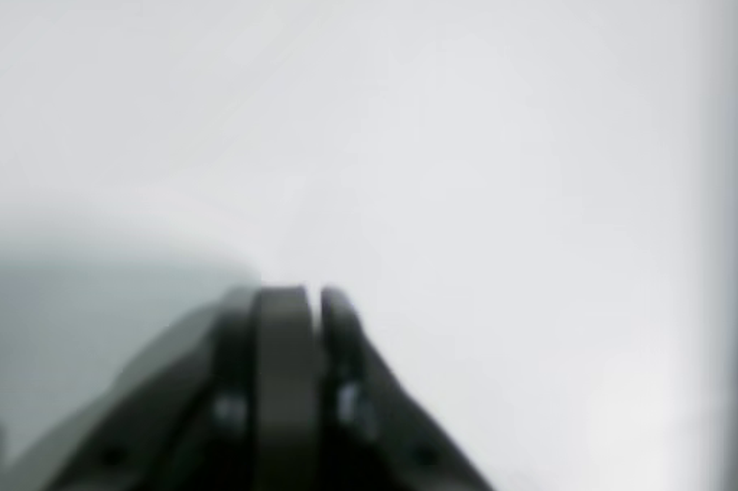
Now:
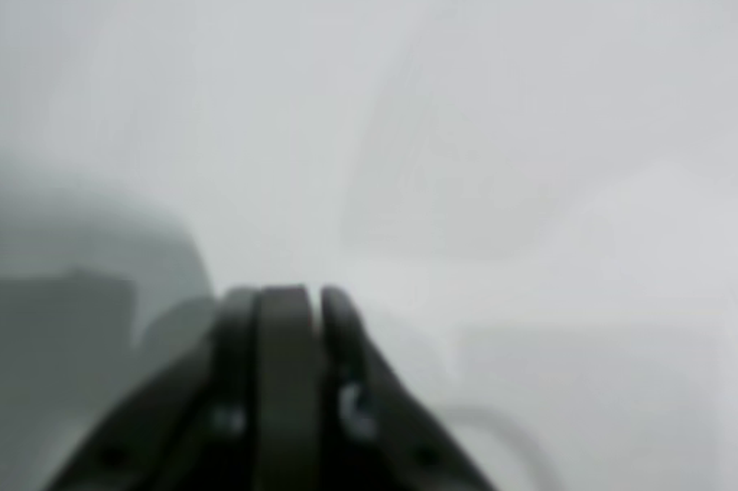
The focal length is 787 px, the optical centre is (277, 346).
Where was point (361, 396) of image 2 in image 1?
on the gripper
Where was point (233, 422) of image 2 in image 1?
on the gripper
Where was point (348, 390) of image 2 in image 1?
on the gripper
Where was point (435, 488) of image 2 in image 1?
on the gripper
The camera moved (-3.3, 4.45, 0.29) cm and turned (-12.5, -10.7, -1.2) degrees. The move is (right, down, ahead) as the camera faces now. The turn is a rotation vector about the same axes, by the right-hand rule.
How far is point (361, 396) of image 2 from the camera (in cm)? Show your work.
Same point in image 1: it moves with the camera, so can't triangulate
Depth ~ 9.2 cm
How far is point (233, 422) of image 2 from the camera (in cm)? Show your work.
Same point in image 1: it moves with the camera, so can't triangulate
Depth ~ 9.2 cm
